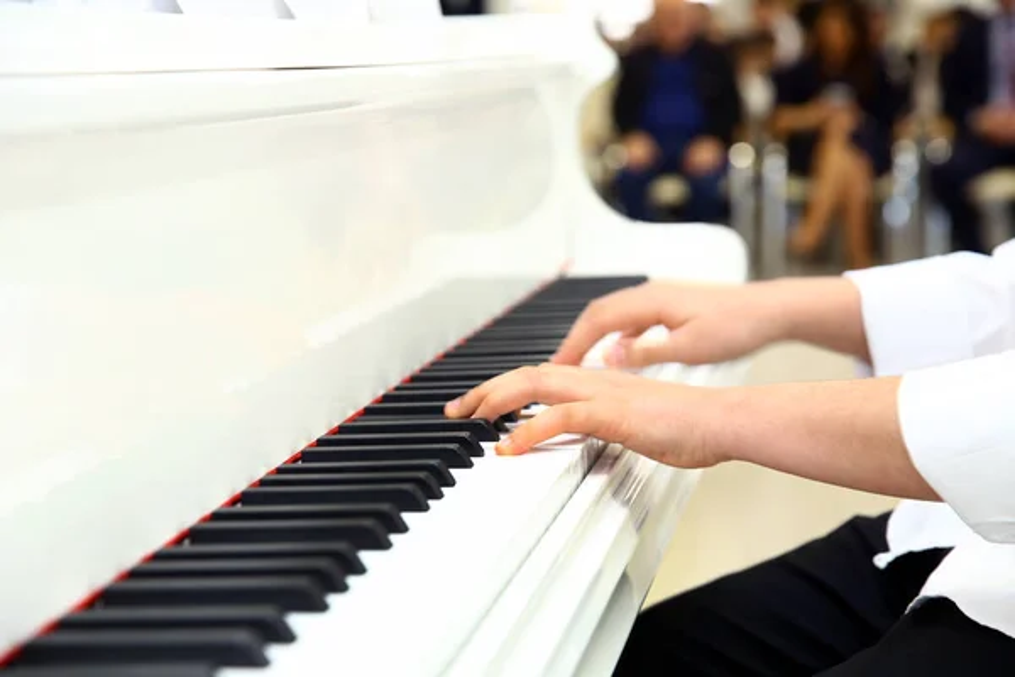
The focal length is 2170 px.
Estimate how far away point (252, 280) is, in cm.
106.0
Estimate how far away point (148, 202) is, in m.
0.96
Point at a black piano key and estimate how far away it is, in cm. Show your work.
Location: (146, 647)
Edge pixels: (24, 649), (263, 647)
Apparent size = sqrt((263 - 24)**2 + (649 - 647)**2) = 239 px
Actual size ~ 9.0 cm
Distance from the camera = focal length * actual size / apparent size = 2170 * 9.0 / 239 = 81.7 cm
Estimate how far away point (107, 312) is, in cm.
92.6
